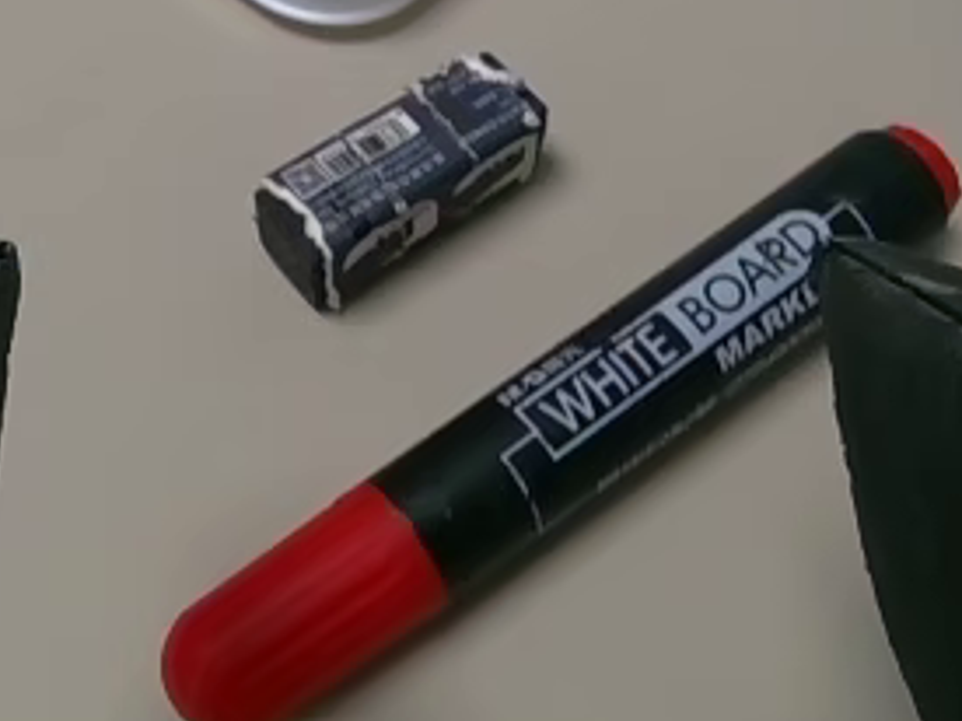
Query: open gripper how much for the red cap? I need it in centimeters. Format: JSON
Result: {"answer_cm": 1.6}
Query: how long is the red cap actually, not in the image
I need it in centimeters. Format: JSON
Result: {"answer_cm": 3.3}
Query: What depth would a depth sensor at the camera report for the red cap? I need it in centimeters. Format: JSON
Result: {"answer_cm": 15.7}
